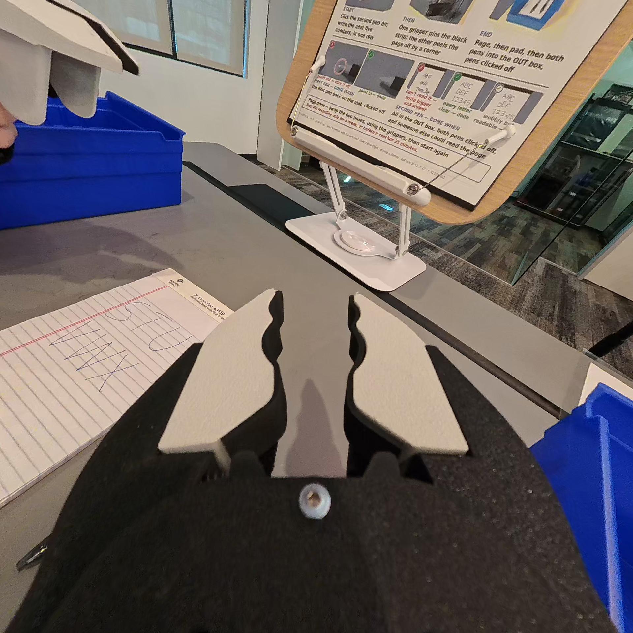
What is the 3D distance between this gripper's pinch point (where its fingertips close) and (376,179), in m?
0.224

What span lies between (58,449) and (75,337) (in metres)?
0.092

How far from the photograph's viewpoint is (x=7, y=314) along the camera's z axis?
216 millimetres

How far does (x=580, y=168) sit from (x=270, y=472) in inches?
273.80

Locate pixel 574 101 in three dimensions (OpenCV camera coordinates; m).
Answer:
(0.212, -0.177, 0.218)

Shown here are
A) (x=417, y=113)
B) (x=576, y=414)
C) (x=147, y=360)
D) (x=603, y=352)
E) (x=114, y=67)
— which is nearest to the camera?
(x=114, y=67)

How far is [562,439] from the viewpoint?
0.167 metres

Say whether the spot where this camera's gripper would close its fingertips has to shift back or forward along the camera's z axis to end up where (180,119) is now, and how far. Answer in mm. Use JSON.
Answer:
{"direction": "forward", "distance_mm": 2386}

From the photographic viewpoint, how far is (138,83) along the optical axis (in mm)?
2178

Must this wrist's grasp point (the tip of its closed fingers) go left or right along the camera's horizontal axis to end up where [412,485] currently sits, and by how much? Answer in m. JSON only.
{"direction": "right", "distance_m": 0.019}

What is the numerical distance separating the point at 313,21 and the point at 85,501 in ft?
1.689

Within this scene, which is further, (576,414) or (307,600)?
(576,414)

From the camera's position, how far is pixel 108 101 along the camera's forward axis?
0.430 meters

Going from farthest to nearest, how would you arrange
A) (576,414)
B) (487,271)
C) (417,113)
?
(487,271) > (417,113) > (576,414)

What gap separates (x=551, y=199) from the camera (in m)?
4.980

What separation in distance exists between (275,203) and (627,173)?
6059mm

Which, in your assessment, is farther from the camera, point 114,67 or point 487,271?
point 487,271

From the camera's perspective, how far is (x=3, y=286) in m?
0.235

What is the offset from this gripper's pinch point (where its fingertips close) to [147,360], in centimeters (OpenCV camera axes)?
(-13.6, 4.6, 7.2)

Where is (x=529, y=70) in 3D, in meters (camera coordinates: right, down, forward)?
(0.185, -0.214, 0.231)

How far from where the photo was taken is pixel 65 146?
0.282m

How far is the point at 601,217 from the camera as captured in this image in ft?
15.107

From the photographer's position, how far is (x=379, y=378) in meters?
0.079

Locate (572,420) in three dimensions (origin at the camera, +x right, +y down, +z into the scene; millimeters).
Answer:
(165, 67, 171)

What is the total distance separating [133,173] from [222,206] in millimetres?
131

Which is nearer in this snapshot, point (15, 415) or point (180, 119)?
point (15, 415)

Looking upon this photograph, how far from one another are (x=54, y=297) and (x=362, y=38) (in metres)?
0.428
